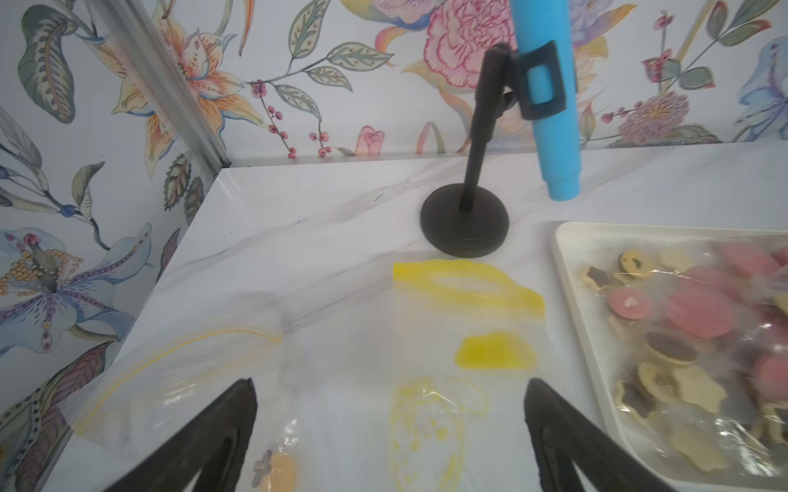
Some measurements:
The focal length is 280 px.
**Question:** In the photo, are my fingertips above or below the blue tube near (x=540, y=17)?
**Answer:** The fingertips appear below the blue tube near (x=540, y=17) in the photo.

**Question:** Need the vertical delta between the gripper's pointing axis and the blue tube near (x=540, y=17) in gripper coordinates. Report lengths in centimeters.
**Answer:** Offset is 12.8 centimetres up.

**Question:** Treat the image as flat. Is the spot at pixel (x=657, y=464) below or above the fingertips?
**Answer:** The spot at pixel (x=657, y=464) appears below the fingertips in the image.

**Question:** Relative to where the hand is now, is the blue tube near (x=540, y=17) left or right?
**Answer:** The answer is right.

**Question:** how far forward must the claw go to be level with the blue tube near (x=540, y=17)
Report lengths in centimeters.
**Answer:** It's 15.8 centimetres.

